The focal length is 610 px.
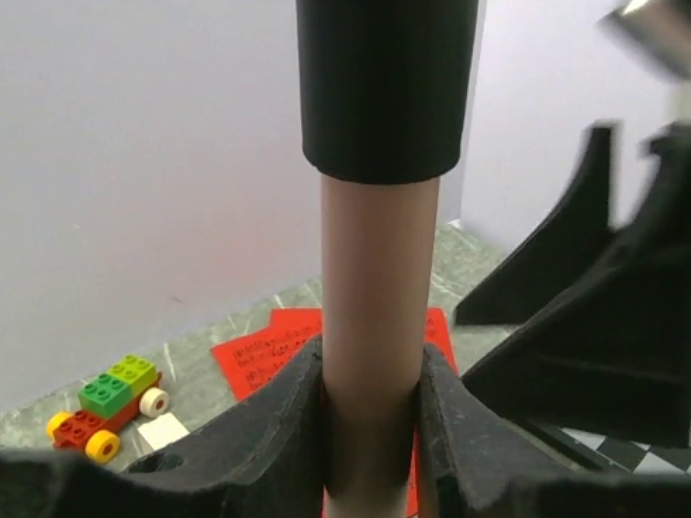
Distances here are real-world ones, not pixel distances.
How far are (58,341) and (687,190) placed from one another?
0.603 metres

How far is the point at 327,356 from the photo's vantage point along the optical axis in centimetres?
11.5

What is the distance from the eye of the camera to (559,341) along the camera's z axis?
19.8cm

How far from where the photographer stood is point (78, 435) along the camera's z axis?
54.7 centimetres

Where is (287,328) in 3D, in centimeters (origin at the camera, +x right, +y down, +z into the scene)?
(-6.6, 8.2, 72.0)

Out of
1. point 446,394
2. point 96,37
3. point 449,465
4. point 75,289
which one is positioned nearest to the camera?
point 449,465

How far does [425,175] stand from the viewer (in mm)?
93

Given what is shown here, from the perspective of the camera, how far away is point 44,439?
0.579 metres

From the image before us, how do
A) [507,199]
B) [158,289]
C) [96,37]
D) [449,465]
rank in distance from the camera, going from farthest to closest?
[507,199] → [158,289] → [96,37] → [449,465]

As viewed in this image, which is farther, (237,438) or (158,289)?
(158,289)

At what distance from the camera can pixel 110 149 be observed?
58.5 centimetres

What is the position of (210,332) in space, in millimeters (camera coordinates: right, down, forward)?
(-154, 86, 717)

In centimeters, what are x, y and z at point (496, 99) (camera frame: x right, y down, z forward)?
(21.8, -22.9, 86.3)

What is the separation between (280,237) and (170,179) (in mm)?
166

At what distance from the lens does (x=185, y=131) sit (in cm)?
62.5

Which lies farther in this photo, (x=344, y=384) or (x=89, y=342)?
(x=89, y=342)

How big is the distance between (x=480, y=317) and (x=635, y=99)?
1.772 ft

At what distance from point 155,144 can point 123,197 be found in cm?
6.1

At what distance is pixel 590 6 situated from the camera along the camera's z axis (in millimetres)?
716

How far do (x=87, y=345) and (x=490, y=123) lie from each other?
23.93 inches

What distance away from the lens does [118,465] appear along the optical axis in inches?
21.77

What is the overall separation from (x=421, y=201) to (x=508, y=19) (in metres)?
0.804

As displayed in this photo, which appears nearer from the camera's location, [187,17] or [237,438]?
[237,438]
